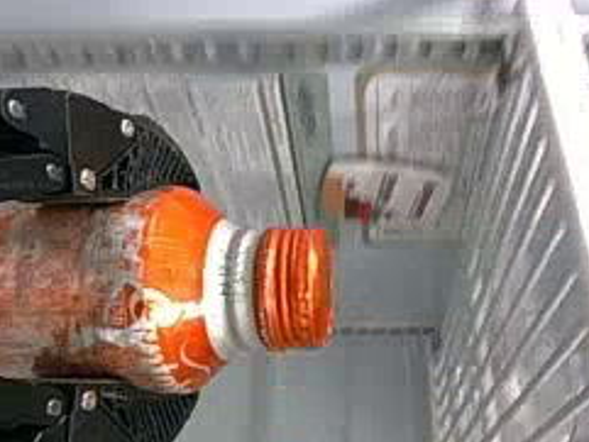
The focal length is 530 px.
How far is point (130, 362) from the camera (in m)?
0.13
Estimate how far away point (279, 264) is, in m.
0.13
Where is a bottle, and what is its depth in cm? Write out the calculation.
Location: (133, 291)
Opposite edges: (125, 203), (125, 379)
Apparent size = 379 - 203 = 176 px
Real size ≈ 4.4 cm
Depth = focal length * real size / apparent size = 530 * 4.4 / 176 = 13.2 cm
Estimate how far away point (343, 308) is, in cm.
42.7
